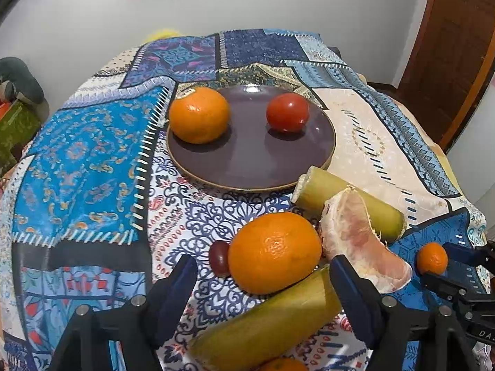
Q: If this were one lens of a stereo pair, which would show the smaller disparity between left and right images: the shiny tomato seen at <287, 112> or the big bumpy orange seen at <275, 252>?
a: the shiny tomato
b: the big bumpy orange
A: a
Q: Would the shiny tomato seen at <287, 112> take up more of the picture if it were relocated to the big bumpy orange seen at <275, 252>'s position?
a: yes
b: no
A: a
